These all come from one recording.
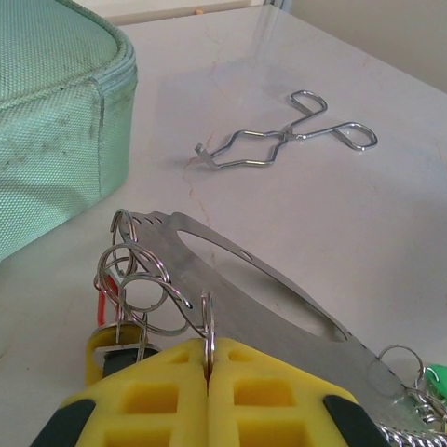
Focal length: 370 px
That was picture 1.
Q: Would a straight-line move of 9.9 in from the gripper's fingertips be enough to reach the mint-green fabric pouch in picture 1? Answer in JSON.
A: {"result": true}
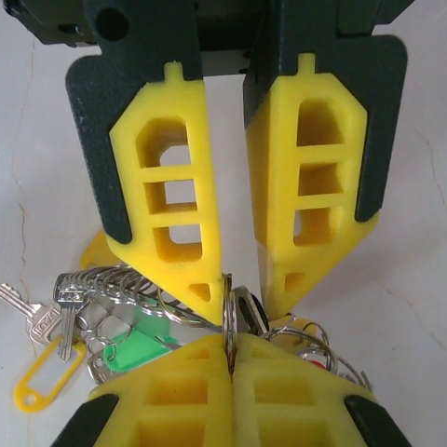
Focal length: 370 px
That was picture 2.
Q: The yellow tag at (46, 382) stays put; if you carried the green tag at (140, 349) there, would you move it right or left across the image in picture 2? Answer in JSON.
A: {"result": "left"}
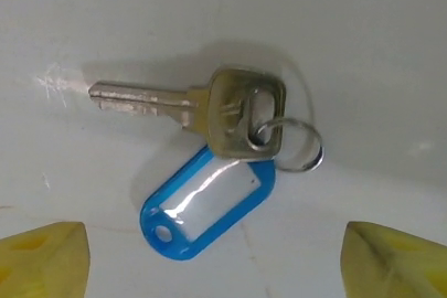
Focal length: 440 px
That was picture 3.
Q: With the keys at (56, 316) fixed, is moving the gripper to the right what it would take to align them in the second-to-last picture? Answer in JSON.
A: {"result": false}
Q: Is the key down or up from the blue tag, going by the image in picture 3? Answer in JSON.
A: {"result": "up"}
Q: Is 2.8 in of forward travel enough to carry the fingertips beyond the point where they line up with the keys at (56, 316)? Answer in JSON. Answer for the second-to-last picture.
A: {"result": false}
